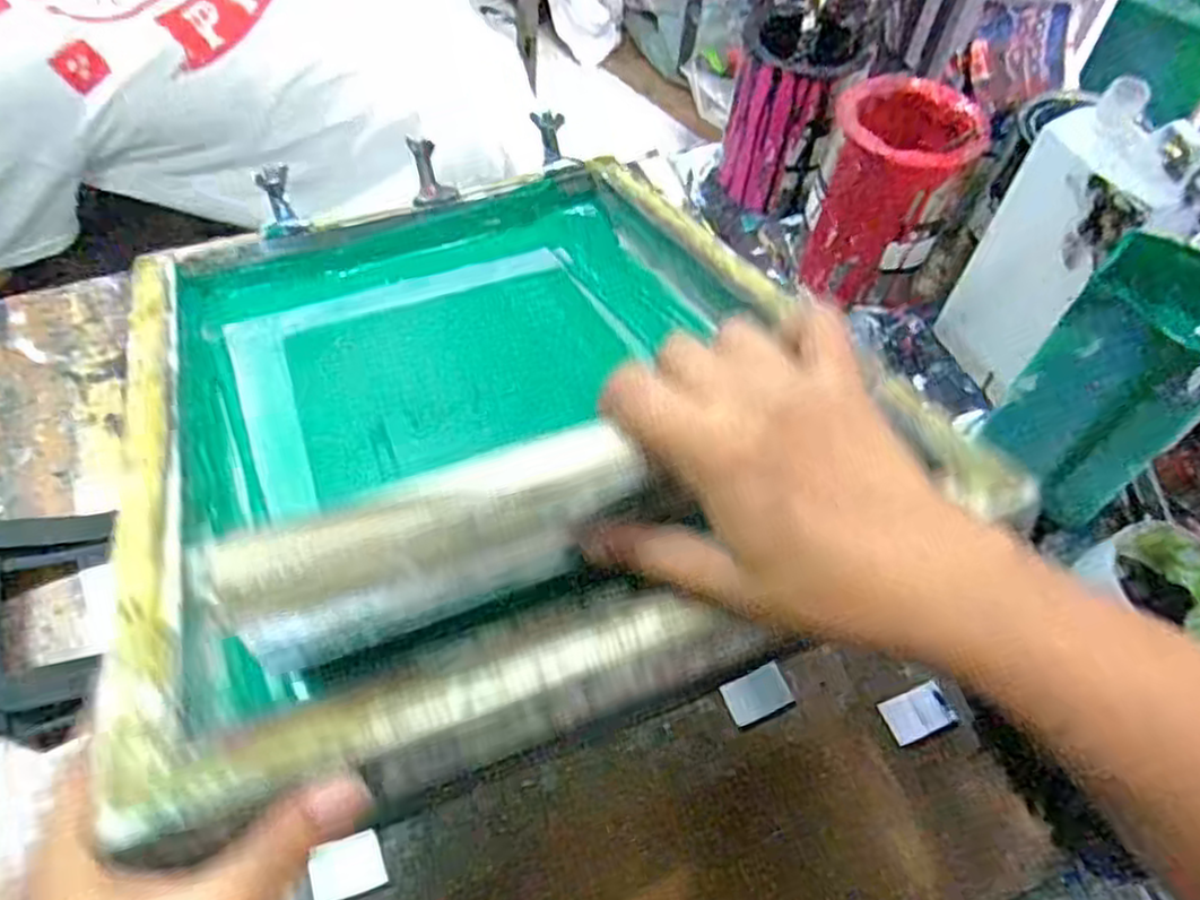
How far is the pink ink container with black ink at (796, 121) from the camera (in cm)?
74.1
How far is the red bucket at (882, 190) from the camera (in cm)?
67.2
